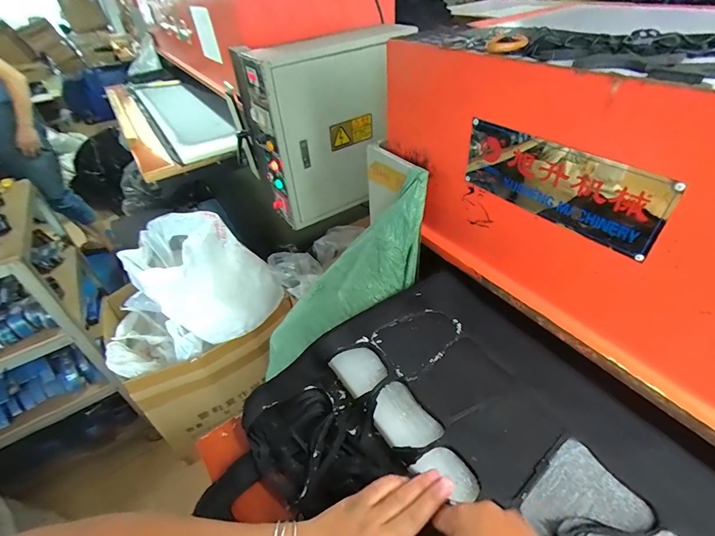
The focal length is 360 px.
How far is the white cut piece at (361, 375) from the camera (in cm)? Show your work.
Opposite edges: (342, 351), (371, 390)
True span ≈ 8.0 cm
Apparent span = √((371 - 342)² + (390 - 351)²) = 49 px
Distance from the camera = focal length · true span / apparent span = 360 · 8.0 / 49 = 58.8 cm
